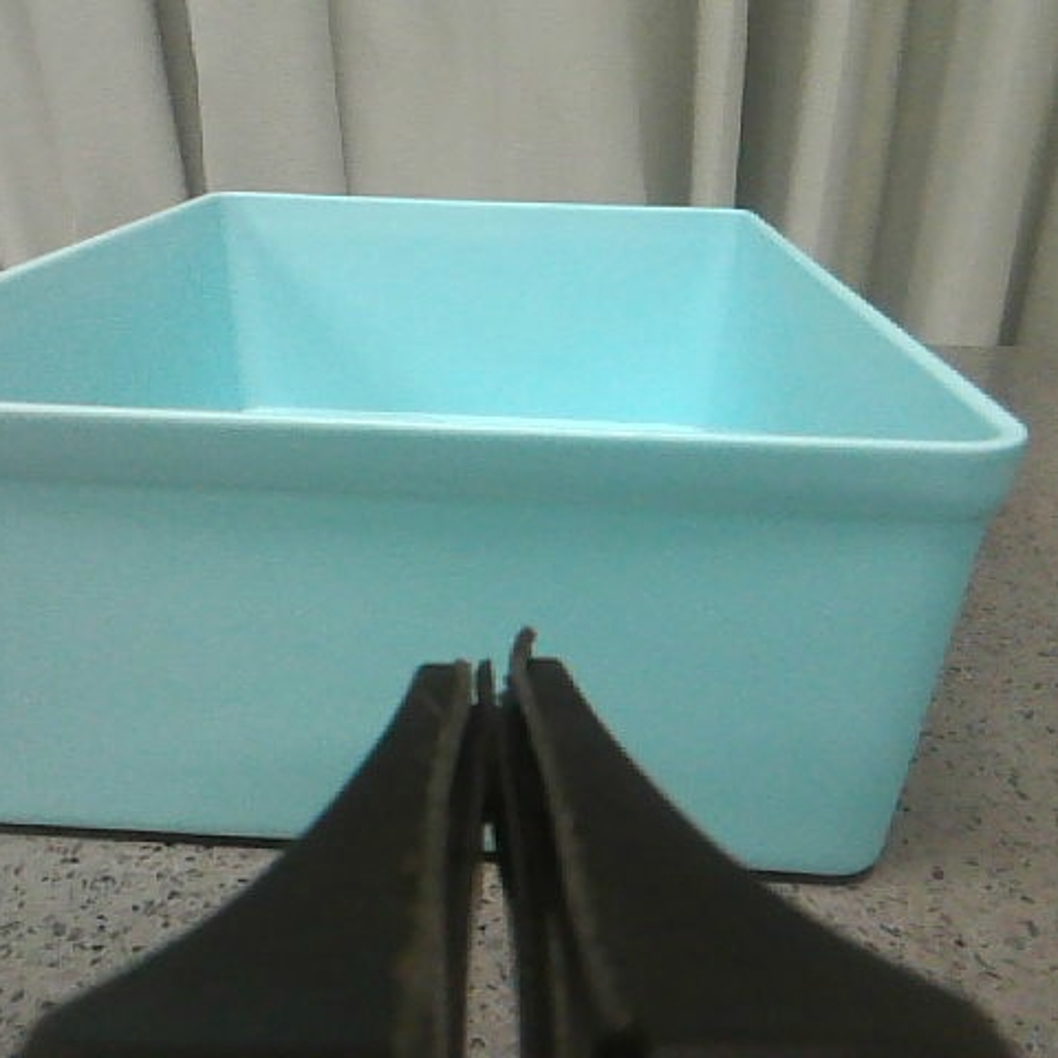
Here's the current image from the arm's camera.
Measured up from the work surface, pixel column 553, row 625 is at 2.4 in.
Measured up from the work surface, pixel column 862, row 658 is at 2.2 in.
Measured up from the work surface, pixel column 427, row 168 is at 3.8 in.
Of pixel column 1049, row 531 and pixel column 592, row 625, pixel column 1049, row 531 is lower.
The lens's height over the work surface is 6.3 in.
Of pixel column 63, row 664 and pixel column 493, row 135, pixel column 493, row 135 is higher.
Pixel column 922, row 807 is 0.0 in above the work surface.
